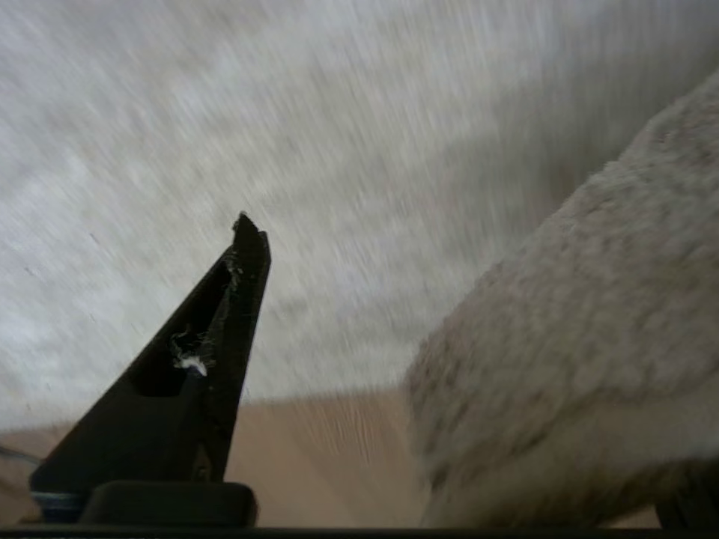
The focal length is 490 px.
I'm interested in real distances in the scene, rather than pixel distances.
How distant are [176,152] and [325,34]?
0.412 feet

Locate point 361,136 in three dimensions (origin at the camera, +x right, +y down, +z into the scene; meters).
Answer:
(0.001, -0.077, 0.280)

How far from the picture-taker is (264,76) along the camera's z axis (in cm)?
26.8

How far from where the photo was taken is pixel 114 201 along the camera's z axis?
0.345m

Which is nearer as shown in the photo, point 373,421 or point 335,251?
point 335,251

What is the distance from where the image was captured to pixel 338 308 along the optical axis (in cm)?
37.0

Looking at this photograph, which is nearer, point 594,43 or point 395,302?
point 594,43

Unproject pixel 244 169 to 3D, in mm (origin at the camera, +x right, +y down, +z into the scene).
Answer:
(-73, -63, 309)

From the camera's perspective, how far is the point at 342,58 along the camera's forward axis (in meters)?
0.254

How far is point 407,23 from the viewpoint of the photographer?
23.8 centimetres

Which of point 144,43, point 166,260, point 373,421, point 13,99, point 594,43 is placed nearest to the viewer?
point 594,43

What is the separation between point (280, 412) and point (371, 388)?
0.346 feet

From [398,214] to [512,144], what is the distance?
0.269ft

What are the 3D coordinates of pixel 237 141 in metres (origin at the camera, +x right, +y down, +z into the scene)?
(-0.075, -0.078, 0.297)

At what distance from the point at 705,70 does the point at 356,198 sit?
0.197 metres

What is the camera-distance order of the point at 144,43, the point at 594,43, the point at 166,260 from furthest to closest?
the point at 166,260 > the point at 144,43 > the point at 594,43

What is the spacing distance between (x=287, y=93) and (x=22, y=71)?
0.541 ft

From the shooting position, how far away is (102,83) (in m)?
0.289

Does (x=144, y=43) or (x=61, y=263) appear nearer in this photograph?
(x=144, y=43)

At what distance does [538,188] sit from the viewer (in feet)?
0.916

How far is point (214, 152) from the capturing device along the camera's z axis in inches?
12.01

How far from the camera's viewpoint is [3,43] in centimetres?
28.5

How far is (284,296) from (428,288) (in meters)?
0.112
